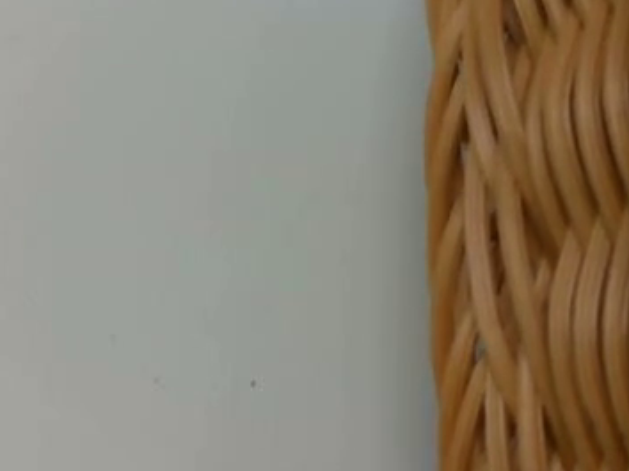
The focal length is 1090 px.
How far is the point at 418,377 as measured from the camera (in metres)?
0.235

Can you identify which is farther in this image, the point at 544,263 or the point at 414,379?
the point at 414,379

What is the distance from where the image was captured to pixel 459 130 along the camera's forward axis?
0.684 ft

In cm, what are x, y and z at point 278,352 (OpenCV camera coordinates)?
(-0.7, 2.4, 22.0)

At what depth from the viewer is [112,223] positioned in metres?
0.207

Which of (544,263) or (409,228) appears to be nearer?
(544,263)

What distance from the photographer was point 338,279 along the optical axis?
0.756 ft

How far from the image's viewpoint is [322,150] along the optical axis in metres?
0.236

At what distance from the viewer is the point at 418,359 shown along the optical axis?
23.6cm

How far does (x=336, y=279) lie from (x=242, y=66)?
0.162 feet

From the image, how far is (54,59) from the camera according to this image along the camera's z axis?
0.681 ft

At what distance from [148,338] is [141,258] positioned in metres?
0.016

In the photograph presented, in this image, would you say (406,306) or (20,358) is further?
(406,306)

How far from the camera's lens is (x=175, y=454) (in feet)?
0.671

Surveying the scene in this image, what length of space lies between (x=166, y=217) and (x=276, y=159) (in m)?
0.030

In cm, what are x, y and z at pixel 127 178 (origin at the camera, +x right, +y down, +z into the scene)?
(-3.7, -1.1, 21.1)

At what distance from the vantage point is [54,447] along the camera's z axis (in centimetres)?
19.2

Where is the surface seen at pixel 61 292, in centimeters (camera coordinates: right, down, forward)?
(-4.7, 1.1, 19.9)

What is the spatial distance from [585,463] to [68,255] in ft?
0.320

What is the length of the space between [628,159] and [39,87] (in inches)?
4.17
